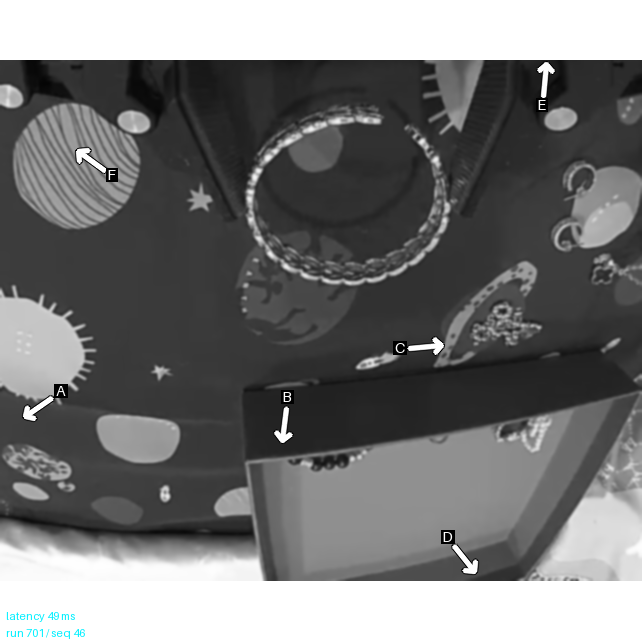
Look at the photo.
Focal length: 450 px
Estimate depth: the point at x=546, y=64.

6.3 centimeters

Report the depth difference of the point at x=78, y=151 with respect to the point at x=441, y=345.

-9.2 centimeters

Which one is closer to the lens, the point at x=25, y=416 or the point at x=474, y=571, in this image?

the point at x=25, y=416

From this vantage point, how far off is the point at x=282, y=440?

19.6 centimeters

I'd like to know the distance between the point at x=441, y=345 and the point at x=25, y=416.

23.4 centimeters

